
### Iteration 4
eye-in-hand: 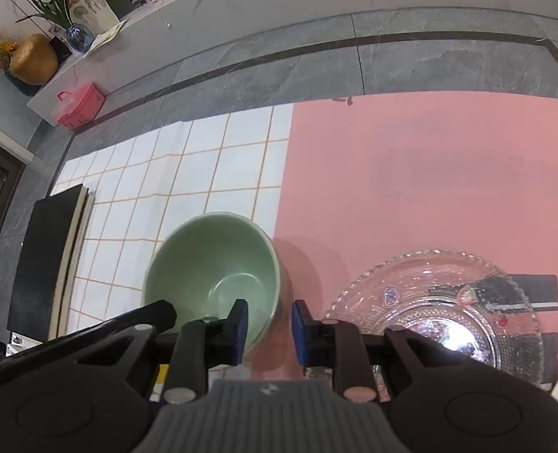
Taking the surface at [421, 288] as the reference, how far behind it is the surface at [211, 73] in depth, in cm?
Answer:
Approx. 91.7 cm
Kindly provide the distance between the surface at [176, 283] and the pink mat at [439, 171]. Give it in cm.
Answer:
Approx. 19.8 cm
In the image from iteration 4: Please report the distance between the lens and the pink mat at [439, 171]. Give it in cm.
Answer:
Approx. 20.1 cm

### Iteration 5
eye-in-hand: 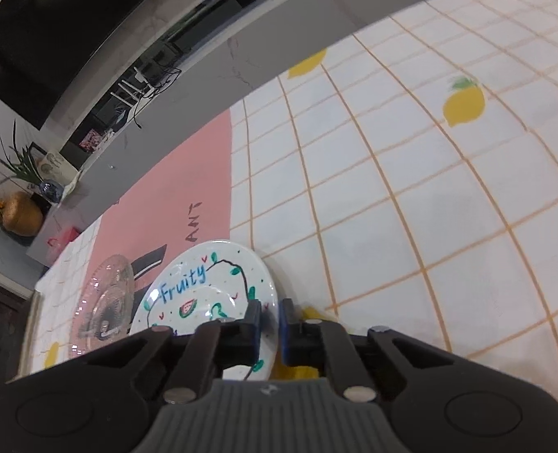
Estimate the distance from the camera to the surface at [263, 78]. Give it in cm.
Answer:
Approx. 124.3 cm
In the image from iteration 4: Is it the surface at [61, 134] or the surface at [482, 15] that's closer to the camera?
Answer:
The surface at [482, 15]
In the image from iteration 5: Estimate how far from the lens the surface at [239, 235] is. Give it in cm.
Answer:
Approx. 22.5 cm
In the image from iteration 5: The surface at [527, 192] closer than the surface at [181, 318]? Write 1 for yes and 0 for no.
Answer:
1
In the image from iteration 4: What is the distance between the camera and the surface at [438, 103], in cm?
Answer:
Approx. 22.2 cm
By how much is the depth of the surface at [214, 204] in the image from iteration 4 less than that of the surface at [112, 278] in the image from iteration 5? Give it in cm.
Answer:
5.2 cm
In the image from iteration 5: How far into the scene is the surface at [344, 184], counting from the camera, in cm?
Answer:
Approx. 19.2 cm
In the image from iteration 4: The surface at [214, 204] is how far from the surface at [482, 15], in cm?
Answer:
Approx. 124.3 cm
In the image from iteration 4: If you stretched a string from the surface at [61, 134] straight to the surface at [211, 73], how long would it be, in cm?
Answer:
Approx. 120.5 cm
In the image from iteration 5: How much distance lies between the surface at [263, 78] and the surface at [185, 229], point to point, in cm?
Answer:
Approx. 116.8 cm
